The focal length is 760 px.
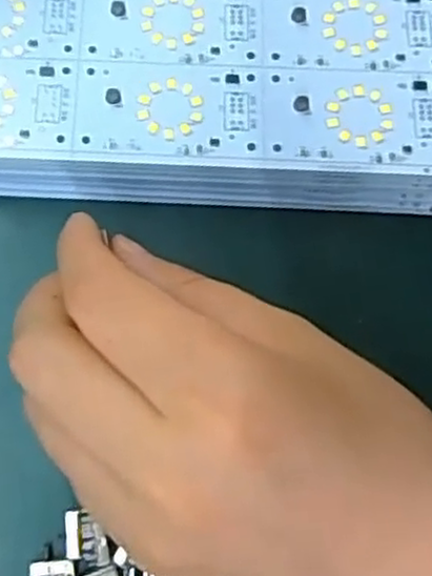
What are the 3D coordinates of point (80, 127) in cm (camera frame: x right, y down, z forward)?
(-4.3, -5.1, 23.2)

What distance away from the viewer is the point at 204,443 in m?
0.157

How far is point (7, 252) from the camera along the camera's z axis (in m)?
0.256

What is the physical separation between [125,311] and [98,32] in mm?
116

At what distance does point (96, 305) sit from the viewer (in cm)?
17.0

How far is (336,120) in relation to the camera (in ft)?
0.794

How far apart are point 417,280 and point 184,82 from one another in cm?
10.3

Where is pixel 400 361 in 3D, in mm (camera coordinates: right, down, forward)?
(58, 22, 256)

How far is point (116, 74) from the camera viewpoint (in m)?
0.237

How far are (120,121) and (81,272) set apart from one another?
7.6 centimetres

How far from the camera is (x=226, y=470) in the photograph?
157 millimetres

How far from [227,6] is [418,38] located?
0.210 ft

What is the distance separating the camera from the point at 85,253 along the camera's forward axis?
0.184m

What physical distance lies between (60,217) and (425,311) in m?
0.126

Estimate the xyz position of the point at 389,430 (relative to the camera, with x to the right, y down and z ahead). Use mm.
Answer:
(38, 31, 183)

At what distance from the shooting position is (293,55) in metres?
0.245

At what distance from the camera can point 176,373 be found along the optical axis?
0.525 feet

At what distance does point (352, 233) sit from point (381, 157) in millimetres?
34
